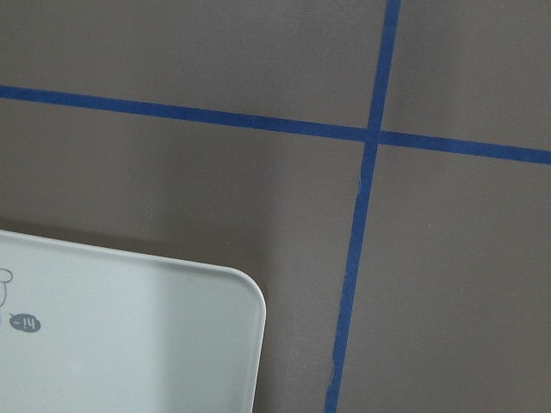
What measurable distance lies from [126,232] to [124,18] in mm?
170

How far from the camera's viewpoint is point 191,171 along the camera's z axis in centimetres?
31.8

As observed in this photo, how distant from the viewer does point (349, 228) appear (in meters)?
0.312

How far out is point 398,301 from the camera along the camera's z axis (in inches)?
12.41

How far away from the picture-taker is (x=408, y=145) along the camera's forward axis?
303mm

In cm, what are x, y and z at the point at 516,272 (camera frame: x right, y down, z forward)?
(18.6, 5.2, 30.6)

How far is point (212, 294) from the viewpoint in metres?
0.322

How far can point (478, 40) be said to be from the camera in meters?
0.292

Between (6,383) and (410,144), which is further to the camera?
(6,383)

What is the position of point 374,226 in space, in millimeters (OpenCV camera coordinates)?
(77, 17, 311)

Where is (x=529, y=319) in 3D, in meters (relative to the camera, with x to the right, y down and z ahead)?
(0.198, 0.090, 0.309)

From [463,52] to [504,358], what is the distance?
0.786ft

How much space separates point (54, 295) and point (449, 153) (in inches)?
13.36

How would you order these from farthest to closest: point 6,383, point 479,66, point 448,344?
point 6,383 → point 448,344 → point 479,66

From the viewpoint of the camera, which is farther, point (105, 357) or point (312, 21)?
point (105, 357)

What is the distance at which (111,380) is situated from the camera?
1.104 ft

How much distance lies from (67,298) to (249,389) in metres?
0.169

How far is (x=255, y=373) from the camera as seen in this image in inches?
12.77

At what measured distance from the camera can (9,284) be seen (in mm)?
335

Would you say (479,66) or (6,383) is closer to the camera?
(479,66)

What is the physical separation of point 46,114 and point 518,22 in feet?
1.216

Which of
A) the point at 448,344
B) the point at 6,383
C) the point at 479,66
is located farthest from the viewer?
the point at 6,383

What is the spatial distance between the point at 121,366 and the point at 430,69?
0.344 meters
